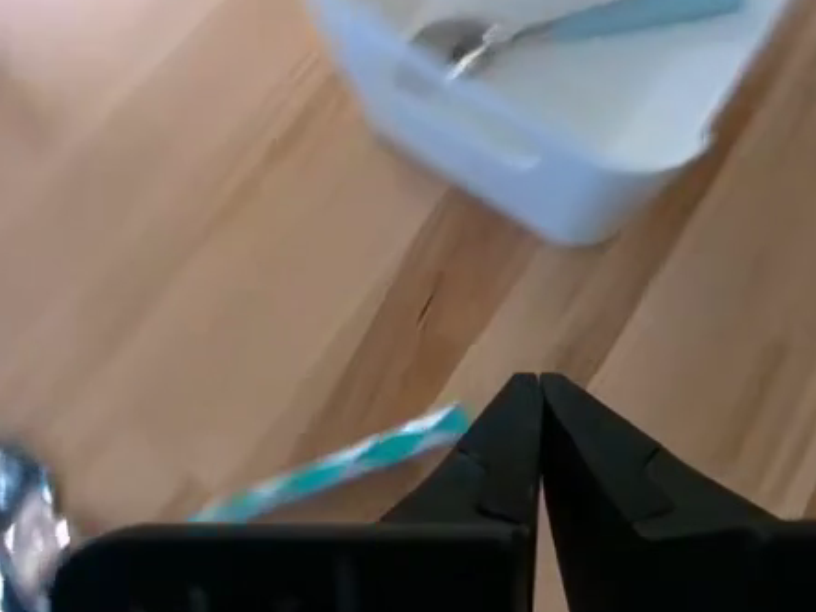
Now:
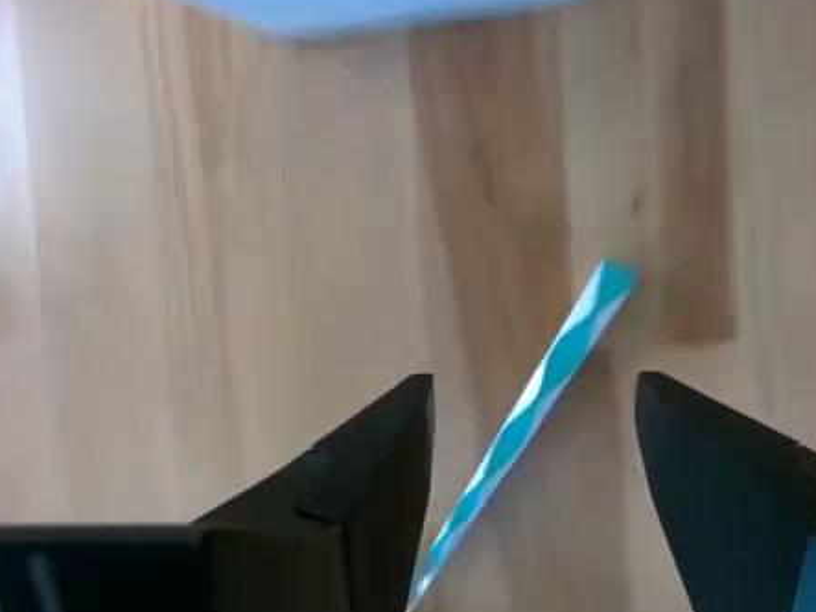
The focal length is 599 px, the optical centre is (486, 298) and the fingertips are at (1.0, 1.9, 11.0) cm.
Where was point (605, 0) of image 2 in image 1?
[573, 257]
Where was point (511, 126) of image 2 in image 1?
[467, 282]
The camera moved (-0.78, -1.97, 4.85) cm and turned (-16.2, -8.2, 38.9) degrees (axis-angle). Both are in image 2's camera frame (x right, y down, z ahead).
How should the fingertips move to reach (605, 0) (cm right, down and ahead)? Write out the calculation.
Match in image 1: (573, 257)
Lens distortion: small
Corrected for the turn = (573, 257) rotated by (16.2, 8.2, -38.9) degrees = (557, 6)
Parallax in x = 557 - 605 = -48 px
Pixels from centre = 557 - 486 = 71 px
Depth = (focal length * move right - pixels from centre * move ahead) / parallax = (599 * (-0.78) - 71 * 4.85) / (-48) = (-467.22 - 344.35) / (-48) = -811.57 / (-48) = 16.9 cm
Right of the camera = (x - centre x) * depth / focal length = (605 - 486) * 16.9 / 599 = 3.4 cm
Down from the camera = (y - centre y) * depth / focal length = (0 - 298) * 16.9 / 599 = -8.4 cm
Offset = (right, down, depth) - fingertips = (3.4, -8.4, 16.9) - (1.0, 1.9, 11.0) = (2.4, -10.3, 5.9) cm
Is that point where the fingertips would close? no
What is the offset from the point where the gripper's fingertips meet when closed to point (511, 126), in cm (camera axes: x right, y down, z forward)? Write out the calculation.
Match in image 1: (467, 282)
Lens distortion: small
Corrected for the turn = (467, 282) rotated by (16.2, 8.2, -38.9) degrees = (484, 107)
Parallax in x = 484 - 511 = -27 px
Pixels from centre = 484 - 486 = -2 px
Depth = (focal length * move right - pixels from centre * move ahead) / parallax = (599 * (-0.78) - (-2) * 4.85) / (-27) = (-467.22 - (-9.7)) / (-27) = -457.52 / (-27) = 16.9 cm
Right of the camera = (x - centre x) * depth / focal length = (511 - 486) * 16.9 / 599 = 0.7 cm
Down from the camera = (y - centre y) * depth / focal length = (126 - 298) * 16.9 / 599 = -4.9 cm
Offset = (right, down, depth) - fingertips = (0.7, -4.9, 16.9) - (1.0, 1.9, 11.0) = (-0.3, -6.8, 5.9) cm
Is that point where the fingertips would close? no
